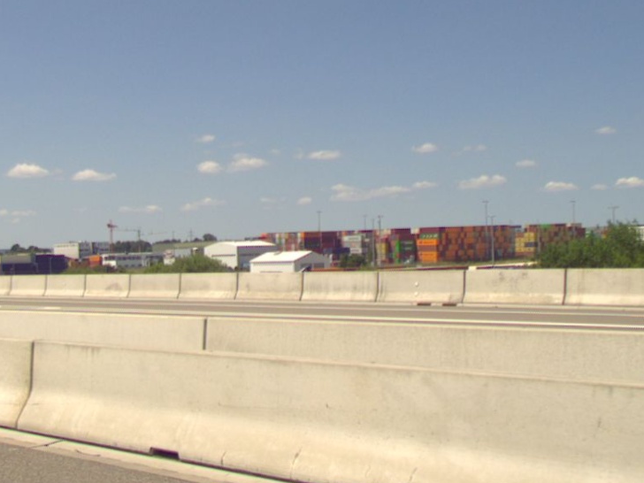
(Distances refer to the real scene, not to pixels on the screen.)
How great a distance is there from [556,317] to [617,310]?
107 inches

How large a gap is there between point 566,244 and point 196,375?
75540 millimetres

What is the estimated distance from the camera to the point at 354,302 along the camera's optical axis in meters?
33.2

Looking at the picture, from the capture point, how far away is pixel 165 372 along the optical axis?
22.8ft

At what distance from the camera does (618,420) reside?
194 inches

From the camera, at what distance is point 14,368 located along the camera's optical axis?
816 cm

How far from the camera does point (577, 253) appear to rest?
75894 millimetres

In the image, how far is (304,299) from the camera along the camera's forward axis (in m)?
34.6

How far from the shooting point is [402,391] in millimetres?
5677

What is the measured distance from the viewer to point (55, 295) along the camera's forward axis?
1767 inches

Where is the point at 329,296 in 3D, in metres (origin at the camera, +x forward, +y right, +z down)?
(33.98, 0.19, 2.06)

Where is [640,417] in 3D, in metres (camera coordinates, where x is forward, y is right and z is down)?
(4.86, 1.66, 0.91)

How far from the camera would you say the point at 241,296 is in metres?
36.8

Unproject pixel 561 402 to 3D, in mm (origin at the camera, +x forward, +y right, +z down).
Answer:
(5086, 1320, 881)

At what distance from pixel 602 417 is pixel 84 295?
40.7 metres

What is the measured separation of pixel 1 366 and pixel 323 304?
2595cm

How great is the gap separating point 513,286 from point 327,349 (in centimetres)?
2152

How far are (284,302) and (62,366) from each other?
1079 inches
